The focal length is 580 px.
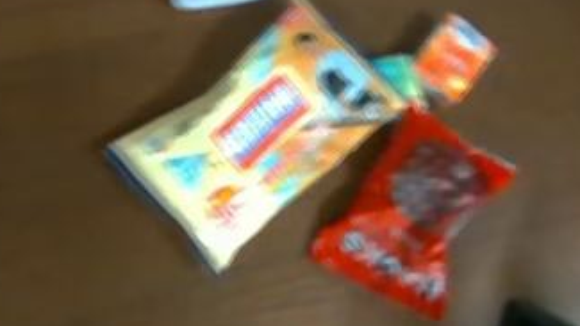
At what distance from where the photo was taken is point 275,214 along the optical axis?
0.510 meters

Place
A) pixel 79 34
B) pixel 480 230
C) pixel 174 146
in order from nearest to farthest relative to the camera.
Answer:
pixel 174 146, pixel 79 34, pixel 480 230

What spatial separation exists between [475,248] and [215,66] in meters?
0.288

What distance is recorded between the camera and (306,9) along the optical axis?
1.654 ft

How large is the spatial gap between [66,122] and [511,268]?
0.417 metres

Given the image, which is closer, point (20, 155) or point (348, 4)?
point (20, 155)

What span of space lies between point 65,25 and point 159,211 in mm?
187

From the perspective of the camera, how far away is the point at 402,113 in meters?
0.523

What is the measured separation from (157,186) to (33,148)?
0.115m

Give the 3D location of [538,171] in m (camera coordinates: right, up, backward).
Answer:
(0.234, -0.007, -0.577)

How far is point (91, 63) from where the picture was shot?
49.5 cm

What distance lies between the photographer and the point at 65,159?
47.5 centimetres

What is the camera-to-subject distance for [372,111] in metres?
0.503

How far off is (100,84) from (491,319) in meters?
0.402

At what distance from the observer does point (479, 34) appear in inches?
22.67

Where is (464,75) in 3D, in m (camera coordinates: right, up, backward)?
(0.160, 0.082, -0.550)

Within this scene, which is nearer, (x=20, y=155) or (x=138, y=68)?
(x=20, y=155)

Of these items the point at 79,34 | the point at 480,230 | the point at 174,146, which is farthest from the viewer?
the point at 480,230

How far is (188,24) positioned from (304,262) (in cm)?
23.9

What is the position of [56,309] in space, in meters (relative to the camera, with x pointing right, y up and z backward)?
(-0.187, -0.117, -0.453)

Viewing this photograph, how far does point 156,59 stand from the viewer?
51.0 cm

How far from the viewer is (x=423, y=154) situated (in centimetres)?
51.3
